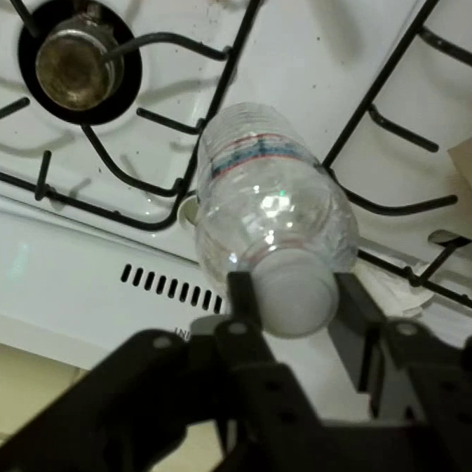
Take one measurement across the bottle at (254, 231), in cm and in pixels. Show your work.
Actual size: about 5.8 cm
Endpoints: (204, 272), (327, 175)
Size in the image = sqrt((327 - 204)^2 + (272 - 175)^2) = 157 px
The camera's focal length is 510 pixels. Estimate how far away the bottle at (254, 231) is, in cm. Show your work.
Distance from the camera = focal length * actual size / size in the image = 510 * 5.8 / 157 = 18.8 cm
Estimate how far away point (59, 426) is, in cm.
9.2
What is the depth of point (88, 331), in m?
0.413
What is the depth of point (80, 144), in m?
0.451
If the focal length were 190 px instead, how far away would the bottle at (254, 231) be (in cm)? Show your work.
Distance from the camera = focal length * actual size / size in the image = 190 * 5.8 / 157 = 7.0 cm
